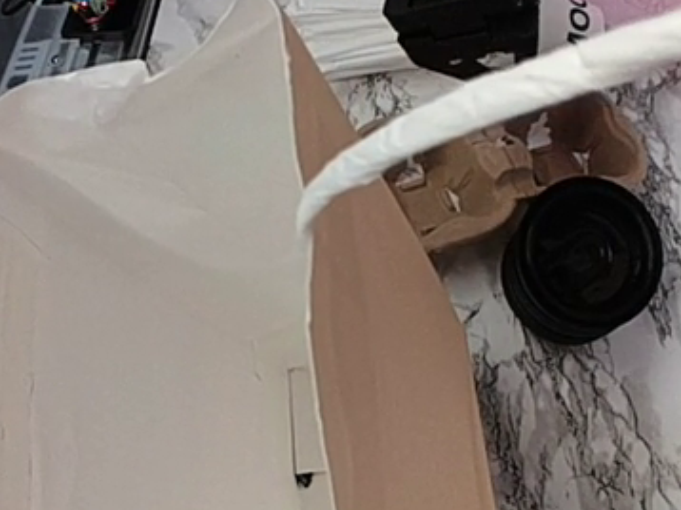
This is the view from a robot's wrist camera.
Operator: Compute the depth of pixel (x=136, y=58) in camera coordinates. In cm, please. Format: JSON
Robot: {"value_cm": 52.3}
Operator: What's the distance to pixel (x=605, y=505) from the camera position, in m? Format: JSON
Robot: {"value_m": 0.360}
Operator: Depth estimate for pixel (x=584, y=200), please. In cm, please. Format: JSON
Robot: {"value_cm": 37.3}
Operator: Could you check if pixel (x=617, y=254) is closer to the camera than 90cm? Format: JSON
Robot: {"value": true}
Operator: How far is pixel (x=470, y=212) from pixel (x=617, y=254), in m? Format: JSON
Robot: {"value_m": 0.108}
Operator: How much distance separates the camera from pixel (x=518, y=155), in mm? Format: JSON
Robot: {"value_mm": 426}
